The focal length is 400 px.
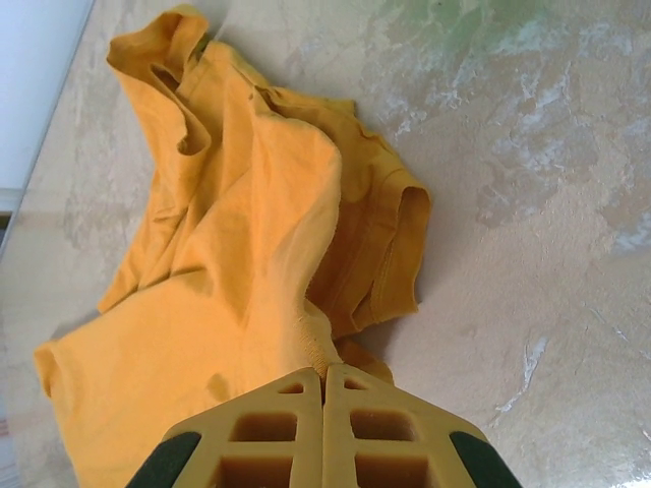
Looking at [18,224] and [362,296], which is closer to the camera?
[362,296]

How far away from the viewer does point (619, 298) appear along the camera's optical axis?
168mm

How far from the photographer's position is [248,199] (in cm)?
28.1

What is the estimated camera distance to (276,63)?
0.283 metres

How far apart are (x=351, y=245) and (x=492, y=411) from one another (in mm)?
112

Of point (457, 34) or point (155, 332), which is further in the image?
point (155, 332)

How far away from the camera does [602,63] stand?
0.168 metres

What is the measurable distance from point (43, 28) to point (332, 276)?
0.578 metres

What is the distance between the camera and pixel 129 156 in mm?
415

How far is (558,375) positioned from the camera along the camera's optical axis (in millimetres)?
183

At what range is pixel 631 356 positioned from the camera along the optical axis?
0.166 meters

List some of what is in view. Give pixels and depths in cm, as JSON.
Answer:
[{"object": "t-shirt", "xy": [235, 234], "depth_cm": 28.8}]

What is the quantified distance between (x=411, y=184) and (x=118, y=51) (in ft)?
0.751

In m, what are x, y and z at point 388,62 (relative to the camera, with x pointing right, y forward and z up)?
(0.037, 0.229, 0.103)

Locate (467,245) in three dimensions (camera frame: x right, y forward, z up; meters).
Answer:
(0.074, 0.206, -0.002)

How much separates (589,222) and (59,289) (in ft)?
2.021

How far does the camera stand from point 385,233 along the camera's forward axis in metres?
0.220

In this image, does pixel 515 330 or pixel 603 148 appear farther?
pixel 515 330
